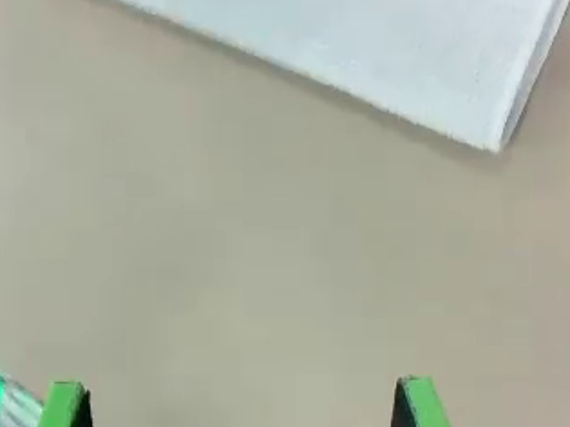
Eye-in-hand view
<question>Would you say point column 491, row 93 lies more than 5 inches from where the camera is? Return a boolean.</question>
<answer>true</answer>
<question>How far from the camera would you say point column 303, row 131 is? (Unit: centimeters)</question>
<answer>Close to 37.1 centimeters.</answer>
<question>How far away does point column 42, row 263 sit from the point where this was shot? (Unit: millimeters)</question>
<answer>Roughly 486 millimeters from the viewpoint.</answer>
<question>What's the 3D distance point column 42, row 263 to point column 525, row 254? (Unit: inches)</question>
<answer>It comes to 13.9 inches.</answer>
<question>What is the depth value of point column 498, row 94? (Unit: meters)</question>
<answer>0.310 meters, roughly.</answer>
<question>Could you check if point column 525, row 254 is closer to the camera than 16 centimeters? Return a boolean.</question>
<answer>false</answer>
